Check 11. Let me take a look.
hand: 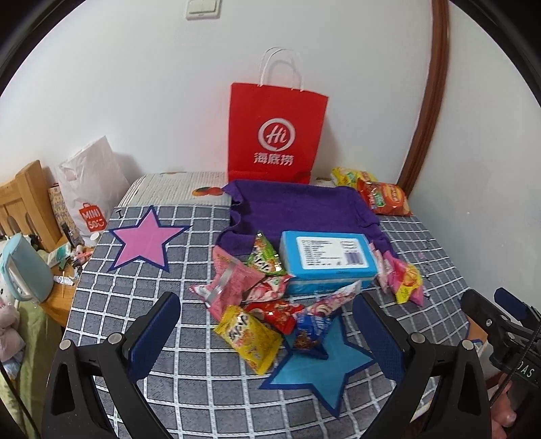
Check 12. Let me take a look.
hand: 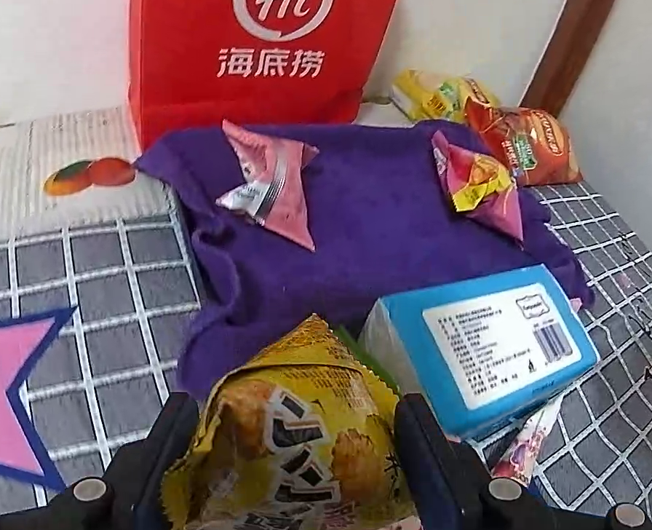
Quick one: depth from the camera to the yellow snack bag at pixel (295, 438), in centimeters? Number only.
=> 8.5
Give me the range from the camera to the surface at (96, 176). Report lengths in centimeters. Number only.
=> 34.7
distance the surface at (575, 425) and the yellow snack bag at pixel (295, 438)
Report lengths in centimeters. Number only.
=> 30.7
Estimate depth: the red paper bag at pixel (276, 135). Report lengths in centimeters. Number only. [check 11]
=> 45.1
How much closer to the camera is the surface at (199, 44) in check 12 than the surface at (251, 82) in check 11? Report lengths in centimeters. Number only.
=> 12.6
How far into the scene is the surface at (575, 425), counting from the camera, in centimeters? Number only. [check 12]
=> 29.7
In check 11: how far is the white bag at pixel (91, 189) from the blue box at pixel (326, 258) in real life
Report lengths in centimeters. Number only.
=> 58.6
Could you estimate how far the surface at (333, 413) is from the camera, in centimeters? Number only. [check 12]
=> 9.0
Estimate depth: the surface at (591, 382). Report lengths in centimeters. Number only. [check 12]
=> 33.0
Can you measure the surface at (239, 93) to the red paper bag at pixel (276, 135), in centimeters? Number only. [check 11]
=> 13.4
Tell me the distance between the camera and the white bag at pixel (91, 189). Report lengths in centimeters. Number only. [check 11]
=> 39.7
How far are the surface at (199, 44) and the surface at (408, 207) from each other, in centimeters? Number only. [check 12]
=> 23.5
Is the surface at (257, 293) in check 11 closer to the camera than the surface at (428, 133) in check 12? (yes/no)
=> yes
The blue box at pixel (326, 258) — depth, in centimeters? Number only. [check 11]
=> 30.9
